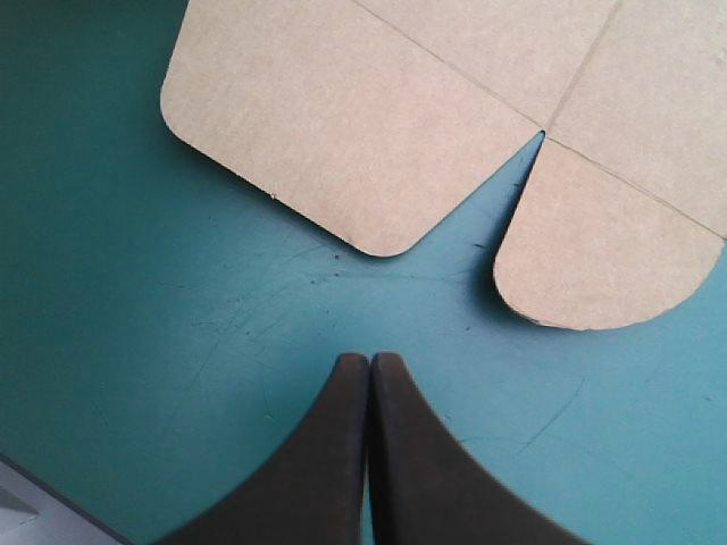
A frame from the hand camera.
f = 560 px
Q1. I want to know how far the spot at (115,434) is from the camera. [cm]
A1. 23.8 centimetres.

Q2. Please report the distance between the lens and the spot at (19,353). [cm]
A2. 24.1 centimetres.

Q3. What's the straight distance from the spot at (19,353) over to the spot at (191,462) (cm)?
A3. 8.6 centimetres.

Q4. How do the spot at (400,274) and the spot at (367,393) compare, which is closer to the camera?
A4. The spot at (367,393).

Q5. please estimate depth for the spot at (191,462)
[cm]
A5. 23.8 centimetres.

